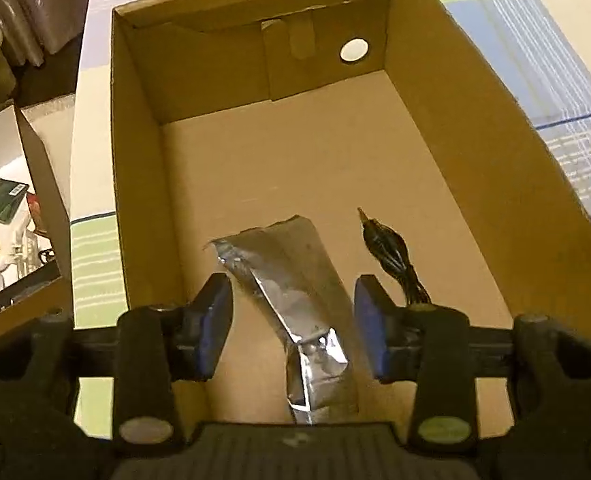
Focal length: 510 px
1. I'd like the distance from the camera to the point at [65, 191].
Approximately 71.0 cm.
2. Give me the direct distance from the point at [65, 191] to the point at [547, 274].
roughly 66.7 cm
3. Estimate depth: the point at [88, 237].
I'd say 38.3 cm.
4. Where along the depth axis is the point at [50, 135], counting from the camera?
Estimated at 76.2 cm.
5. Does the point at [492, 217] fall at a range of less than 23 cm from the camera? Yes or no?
No.
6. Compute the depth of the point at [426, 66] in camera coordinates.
34.6 cm or so.
